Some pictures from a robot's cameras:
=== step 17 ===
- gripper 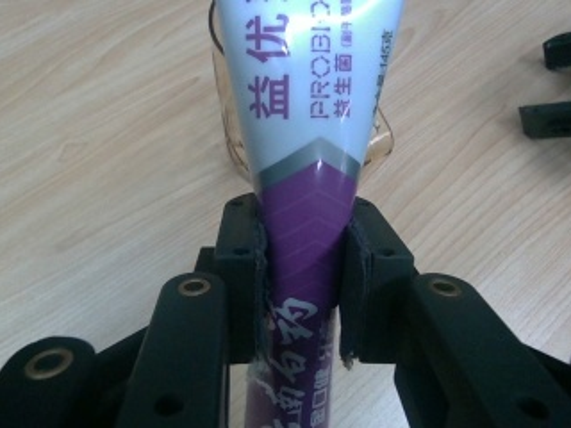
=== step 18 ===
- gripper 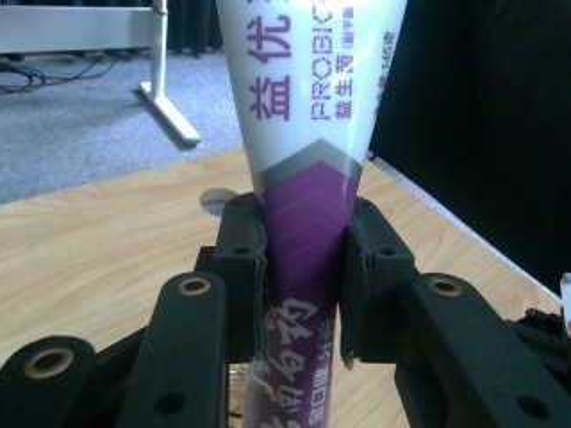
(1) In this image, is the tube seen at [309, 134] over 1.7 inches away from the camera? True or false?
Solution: True.
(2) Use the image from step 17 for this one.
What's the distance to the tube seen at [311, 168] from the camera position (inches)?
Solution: About 3.2 inches.
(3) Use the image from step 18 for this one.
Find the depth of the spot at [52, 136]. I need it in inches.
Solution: About 54.1 inches.
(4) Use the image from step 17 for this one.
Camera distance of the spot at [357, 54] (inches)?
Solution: About 3.0 inches.
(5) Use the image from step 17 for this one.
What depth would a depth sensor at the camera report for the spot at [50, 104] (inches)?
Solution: About 10.3 inches.
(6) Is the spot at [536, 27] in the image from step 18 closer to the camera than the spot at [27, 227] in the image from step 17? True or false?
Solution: False.
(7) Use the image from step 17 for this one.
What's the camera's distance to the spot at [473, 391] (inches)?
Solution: About 2.0 inches.
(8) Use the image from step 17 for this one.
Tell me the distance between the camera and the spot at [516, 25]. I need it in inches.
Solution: About 12.9 inches.
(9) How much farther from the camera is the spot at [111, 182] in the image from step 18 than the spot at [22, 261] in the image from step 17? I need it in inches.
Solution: 7.5 inches.
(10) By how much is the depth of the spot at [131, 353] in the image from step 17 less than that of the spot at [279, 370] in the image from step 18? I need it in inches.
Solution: 1.2 inches.
